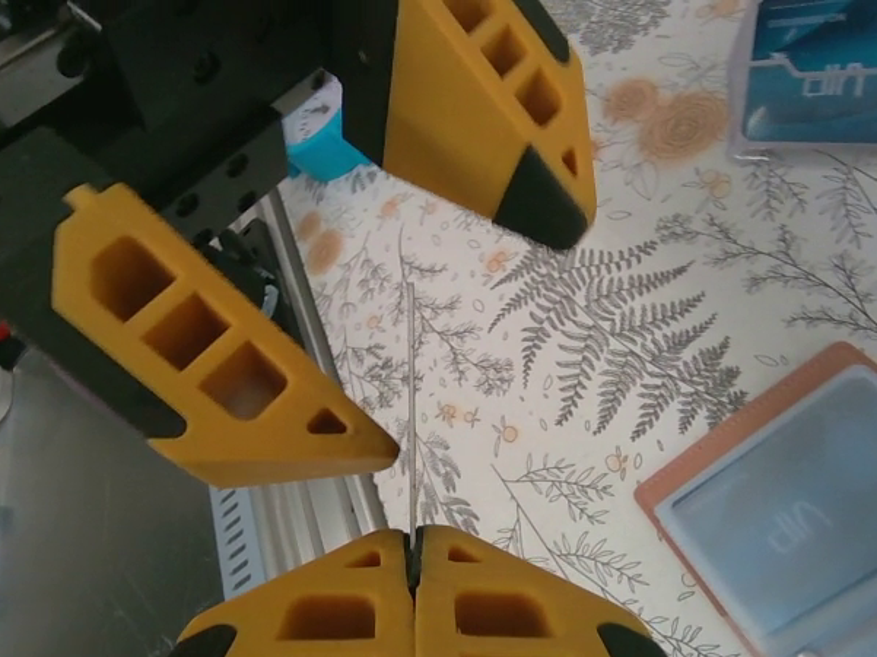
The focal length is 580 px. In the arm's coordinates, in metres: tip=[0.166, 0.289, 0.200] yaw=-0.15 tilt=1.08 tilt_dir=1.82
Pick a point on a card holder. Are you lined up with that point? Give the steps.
Card holder: pixel (765, 507)
Going straight down, the gripper lands at: (685, 613)
Gap right in the picture: about 0.038 m
Gap up in the picture: about 0.035 m
Picture right, in the arm's axes = (cos(yaw), sin(yaw)) = (cos(-0.15), sin(-0.15)) = (0.989, -0.149)
Picture up, in the arm's axes = (-sin(yaw), cos(yaw)) = (0.149, 0.989)
Move = gap right * picture right + gap up * picture up = 0.038 * (0.989, -0.149) + 0.035 * (0.149, 0.989) = (0.043, 0.029) m
New position = tip + move = (0.166, 0.289) + (0.043, 0.029) = (0.209, 0.318) m
Distance to move = sqrt(0.043^2 + 0.029^2) = 0.052 m
Lined up (within 0.02 m)? 0.052 >= 0.02, so no
